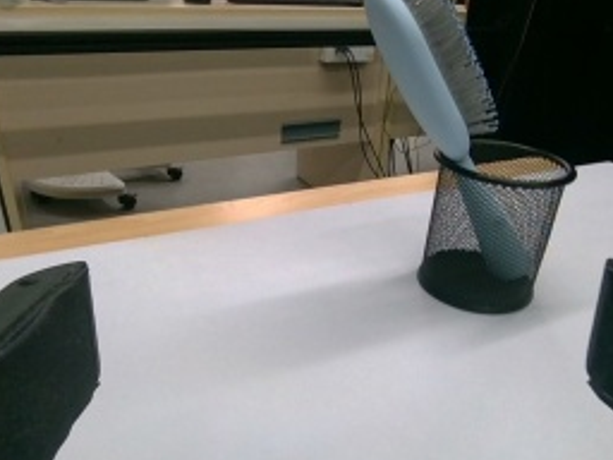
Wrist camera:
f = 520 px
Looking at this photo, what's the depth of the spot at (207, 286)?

371 mm

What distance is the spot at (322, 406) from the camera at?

271 mm

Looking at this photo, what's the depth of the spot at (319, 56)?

1571 mm

